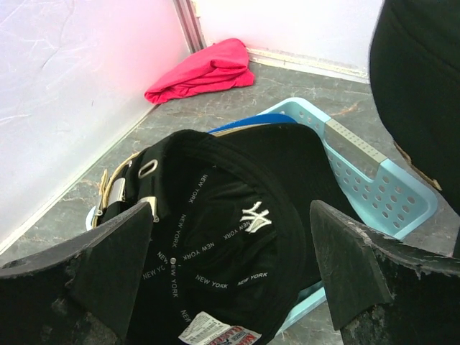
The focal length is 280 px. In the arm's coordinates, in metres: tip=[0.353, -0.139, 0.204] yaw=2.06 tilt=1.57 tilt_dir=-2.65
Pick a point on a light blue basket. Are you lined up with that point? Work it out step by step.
Light blue basket: pixel (381, 187)
Going straight down, the gripper lands at: (254, 288)
Gap right in the image ≈ 0.138 m
Gap up in the image ≈ 0.091 m
Image right, in the arm's axes = (cos(yaw), sin(yaw)) = (cos(2.06), sin(2.06)) = (-0.470, 0.883)
Image up, in the arm's axes = (-sin(yaw), cos(yaw)) = (-0.883, -0.470)
Move = gap right * image right + gap up * image up = 0.138 * (-0.470, 0.883) + 0.091 * (-0.883, -0.470) = (-0.145, 0.079) m
New position = tip + move = (0.353, -0.139) + (-0.145, 0.079) = (0.208, -0.060) m
Length of the move = sqrt((-0.145)^2 + 0.079^2) = 0.165 m
Lined up (within 0.02 m)? 0.165 >= 0.02, so no
